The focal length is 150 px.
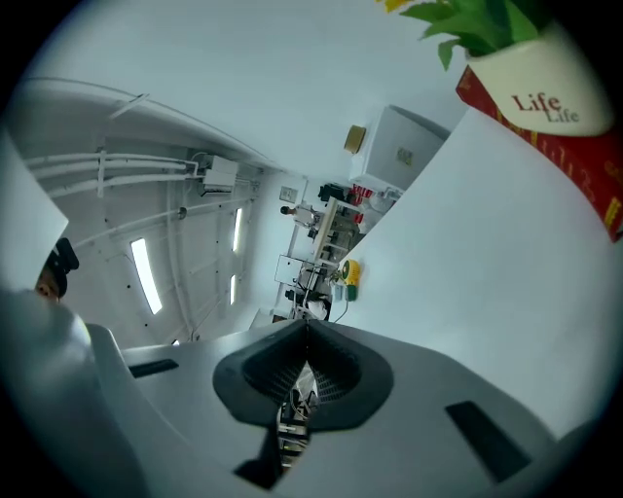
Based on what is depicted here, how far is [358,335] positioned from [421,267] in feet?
0.818

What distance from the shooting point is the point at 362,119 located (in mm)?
575

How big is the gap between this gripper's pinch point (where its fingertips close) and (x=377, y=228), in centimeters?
51.3

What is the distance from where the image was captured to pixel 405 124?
0.407 m

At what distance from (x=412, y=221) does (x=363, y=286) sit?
0.781ft

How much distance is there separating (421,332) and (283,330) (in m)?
0.227

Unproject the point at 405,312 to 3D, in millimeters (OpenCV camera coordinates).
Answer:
(179, 122, 234)

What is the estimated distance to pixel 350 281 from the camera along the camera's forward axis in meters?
0.480

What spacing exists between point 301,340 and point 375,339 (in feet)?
0.163

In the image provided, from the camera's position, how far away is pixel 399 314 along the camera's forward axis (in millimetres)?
246

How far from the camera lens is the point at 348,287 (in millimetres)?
472

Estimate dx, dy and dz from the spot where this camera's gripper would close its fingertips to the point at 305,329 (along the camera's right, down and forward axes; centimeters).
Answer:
(0.4, 0.4, -1.1)

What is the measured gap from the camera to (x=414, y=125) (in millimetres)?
390

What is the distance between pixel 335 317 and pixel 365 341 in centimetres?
53.5

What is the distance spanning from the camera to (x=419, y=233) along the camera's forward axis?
0.953ft

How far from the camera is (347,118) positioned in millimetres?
636

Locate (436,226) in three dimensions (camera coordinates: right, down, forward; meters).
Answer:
(0.257, -0.044, 0.242)

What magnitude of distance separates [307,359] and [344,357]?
0.151 ft

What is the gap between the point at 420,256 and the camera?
0.262 meters

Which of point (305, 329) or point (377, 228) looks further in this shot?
point (377, 228)

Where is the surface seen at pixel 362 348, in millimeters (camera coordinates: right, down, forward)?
(28, 53, 66)
